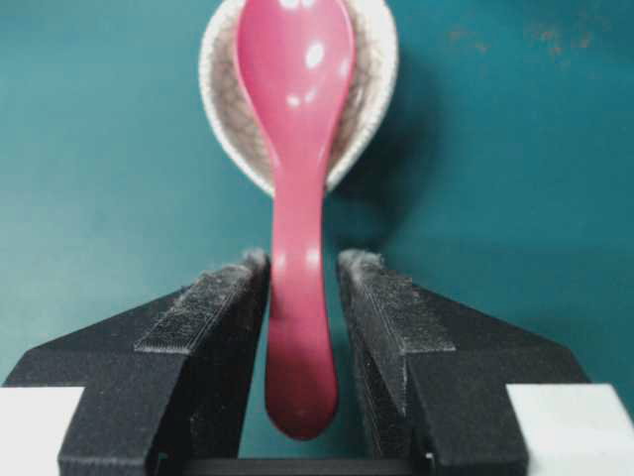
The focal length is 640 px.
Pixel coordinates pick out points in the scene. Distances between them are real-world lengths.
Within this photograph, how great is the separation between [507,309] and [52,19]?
0.207 m

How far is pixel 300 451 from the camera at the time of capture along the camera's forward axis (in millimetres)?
170

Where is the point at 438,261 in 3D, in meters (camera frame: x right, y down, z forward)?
(0.037, 0.004, 0.190)

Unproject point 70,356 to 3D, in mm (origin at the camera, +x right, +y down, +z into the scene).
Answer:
(-31, 14, 84)

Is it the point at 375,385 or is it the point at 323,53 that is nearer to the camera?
the point at 375,385

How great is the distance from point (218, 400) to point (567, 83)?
16.7cm

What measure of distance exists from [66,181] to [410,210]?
0.116 m

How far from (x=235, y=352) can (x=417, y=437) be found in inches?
1.87

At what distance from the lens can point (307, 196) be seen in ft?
0.545

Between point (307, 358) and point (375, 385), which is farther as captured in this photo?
point (307, 358)

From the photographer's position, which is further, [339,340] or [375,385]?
[339,340]

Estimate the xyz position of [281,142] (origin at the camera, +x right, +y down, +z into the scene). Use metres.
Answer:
(-0.009, -0.029, 0.181)

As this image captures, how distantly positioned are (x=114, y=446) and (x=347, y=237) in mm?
133

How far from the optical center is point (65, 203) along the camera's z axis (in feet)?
0.705

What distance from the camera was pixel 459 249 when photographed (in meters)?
0.191

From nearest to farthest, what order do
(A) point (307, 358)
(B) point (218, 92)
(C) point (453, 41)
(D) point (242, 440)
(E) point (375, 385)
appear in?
(E) point (375, 385) → (A) point (307, 358) → (D) point (242, 440) → (B) point (218, 92) → (C) point (453, 41)

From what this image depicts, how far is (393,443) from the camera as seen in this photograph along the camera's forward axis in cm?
10.3

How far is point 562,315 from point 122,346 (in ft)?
0.430

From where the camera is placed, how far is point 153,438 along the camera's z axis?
7.1 cm

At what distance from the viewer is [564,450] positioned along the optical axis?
0.066 meters

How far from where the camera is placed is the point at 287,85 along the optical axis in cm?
19.7

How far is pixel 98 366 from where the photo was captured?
0.081m

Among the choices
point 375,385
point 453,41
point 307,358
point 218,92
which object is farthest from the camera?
point 453,41
